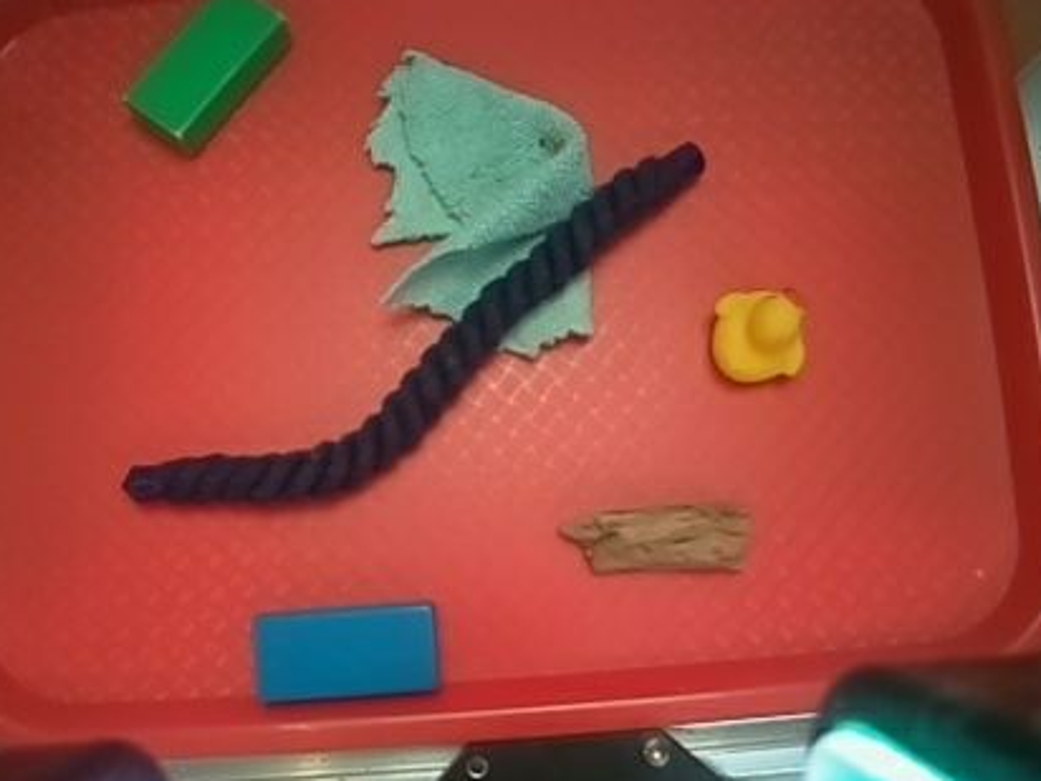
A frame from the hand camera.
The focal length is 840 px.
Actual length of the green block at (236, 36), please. roughly 5.9 centimetres
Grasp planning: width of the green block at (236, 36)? roughly 3.2 centimetres
